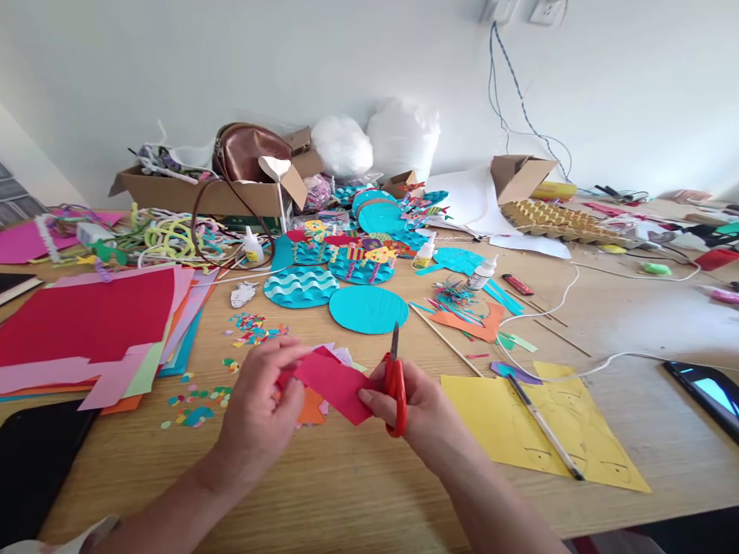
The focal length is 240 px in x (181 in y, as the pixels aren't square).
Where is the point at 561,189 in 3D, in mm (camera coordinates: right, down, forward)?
(879, -532, 1195)

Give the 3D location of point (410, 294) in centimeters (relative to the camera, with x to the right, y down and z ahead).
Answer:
(7.9, 4.7, 49.0)

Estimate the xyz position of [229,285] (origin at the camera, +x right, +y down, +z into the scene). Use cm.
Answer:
(-26.9, 2.3, 43.9)

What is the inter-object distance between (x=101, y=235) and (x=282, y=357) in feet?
1.875

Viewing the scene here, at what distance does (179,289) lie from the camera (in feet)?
1.309

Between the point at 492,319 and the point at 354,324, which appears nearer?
the point at 354,324

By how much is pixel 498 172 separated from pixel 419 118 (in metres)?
0.401

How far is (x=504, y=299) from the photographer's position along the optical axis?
52.2cm

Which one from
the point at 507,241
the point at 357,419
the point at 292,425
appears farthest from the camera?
the point at 507,241

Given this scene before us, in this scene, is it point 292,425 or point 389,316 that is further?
point 389,316

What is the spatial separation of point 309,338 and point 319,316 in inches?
2.24

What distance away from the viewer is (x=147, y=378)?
27.3 cm

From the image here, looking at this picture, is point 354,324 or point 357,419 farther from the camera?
point 354,324

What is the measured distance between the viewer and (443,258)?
62.9cm

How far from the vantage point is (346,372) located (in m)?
0.233

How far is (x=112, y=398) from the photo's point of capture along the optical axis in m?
0.251

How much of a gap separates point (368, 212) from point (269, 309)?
1.523 ft

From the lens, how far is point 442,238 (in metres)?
0.739

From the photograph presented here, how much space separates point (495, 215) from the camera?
89.0 cm

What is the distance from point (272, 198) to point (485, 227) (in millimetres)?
655

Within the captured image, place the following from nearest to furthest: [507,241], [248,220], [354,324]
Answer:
[354,324] < [248,220] < [507,241]

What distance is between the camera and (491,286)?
0.551 meters

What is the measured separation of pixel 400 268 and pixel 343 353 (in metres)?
0.301
